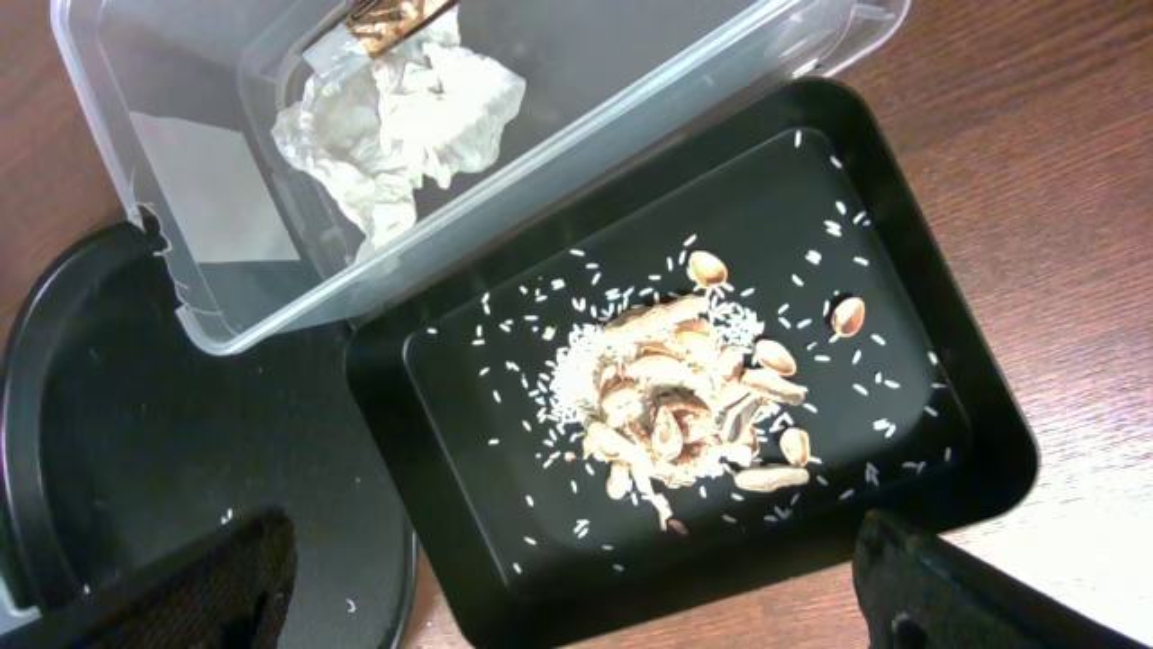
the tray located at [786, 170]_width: 279 mm
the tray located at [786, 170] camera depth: 271 mm
